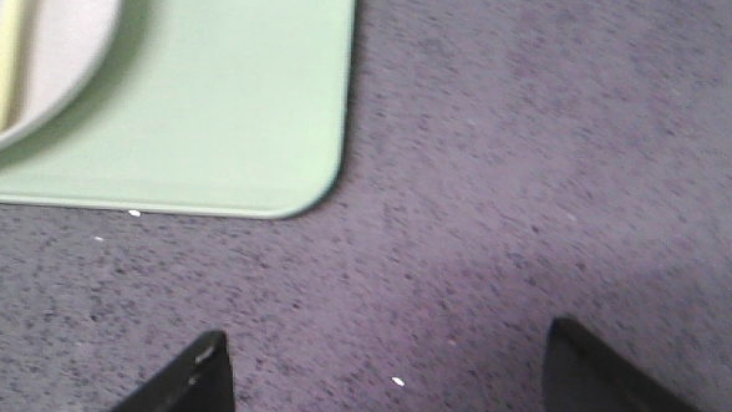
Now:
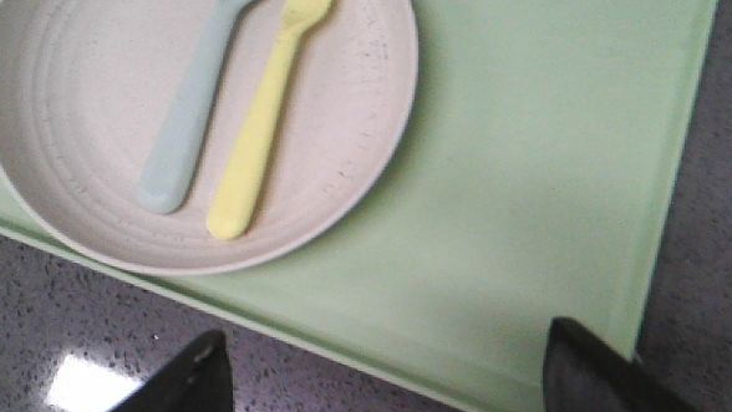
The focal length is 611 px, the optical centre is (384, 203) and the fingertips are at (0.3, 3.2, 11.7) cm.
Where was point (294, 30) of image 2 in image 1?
out of view
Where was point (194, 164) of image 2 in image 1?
out of view
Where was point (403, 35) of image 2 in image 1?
out of view
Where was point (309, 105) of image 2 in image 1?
[52, 28]
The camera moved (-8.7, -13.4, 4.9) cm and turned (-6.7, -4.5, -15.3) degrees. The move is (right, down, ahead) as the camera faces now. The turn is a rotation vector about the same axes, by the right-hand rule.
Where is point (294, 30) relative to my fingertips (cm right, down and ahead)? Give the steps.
Same point in image 1: out of view, so can't triangulate
Depth by eye ≈ 29.6 cm
Right of the camera = (x − centre x) × depth / focal length = (294 − 384) × 29.6 / 611 = -4.4 cm
Down from the camera = (y − centre y) × depth / focal length = (30 − 203) × 29.6 / 611 = -8.4 cm
From the fingertips = (right, down, depth) − fingertips = (-4.4, -8.4, 29.6) − (0.3, 3.2, 11.7) = (-4.7, -11.6, 17.9) cm
Between the fingers? no
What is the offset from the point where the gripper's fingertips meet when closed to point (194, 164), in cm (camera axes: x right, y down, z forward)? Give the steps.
Same point in image 1: out of view, so can't triangulate
Depth by eye ≈ 28.3 cm
Right of the camera = (x − centre x) × depth / focal length = (194 − 384) × 28.3 / 611 = -8.8 cm
Down from the camera = (y − centre y) × depth / focal length = (164 − 203) × 28.3 / 611 = -1.8 cm
From the fingertips = (right, down, depth) − fingertips = (-8.8, -1.8, 28.3) − (0.3, 3.2, 11.7) = (-9.1, -5.0, 16.6) cm
Between the fingers? no
